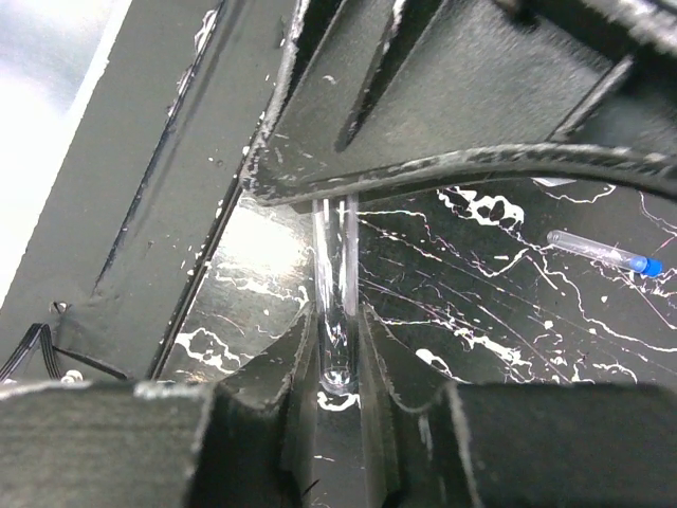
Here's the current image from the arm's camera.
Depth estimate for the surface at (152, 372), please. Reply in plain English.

Close to 31.2 cm.

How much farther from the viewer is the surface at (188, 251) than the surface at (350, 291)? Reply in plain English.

About 18.3 cm further away.

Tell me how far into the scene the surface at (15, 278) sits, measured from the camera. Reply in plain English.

The depth is 30.3 cm.

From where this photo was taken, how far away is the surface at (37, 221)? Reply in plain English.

Maybe 30.2 cm.

